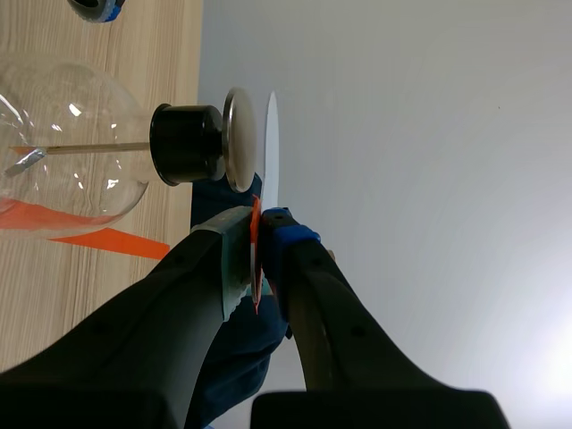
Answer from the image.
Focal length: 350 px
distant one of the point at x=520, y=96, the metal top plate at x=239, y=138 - The point at x=520, y=96
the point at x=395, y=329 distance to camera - 1.273 m
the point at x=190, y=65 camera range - 0.509 m
